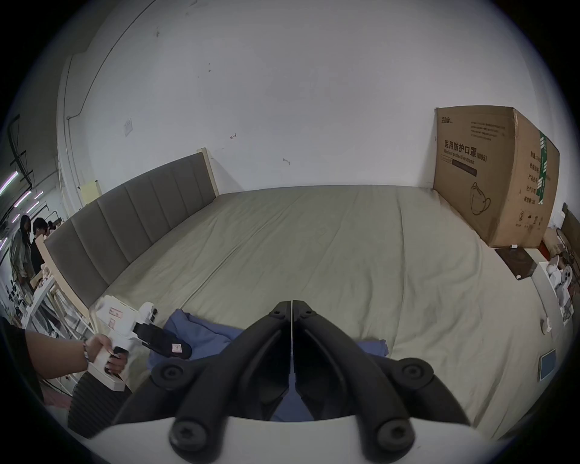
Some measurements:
How much farther the point at (395, 124) is than the point at (239, 327) from the camera: 39.4 cm.
How much farther the point at (312, 184) is than the point at (385, 165) from the camera: 19.7 cm.
How much farther the point at (378, 115) is than the point at (193, 334) from the camera: 43.5 cm.
From the viewpoint of this photo, the point at (415, 269) is 35.4 cm away.
Between the point at (239, 327) and the point at (395, 124), the distance is 112.0 cm.
distance from the point at (378, 115) to the point at (193, 334) is roughly 117.0 cm
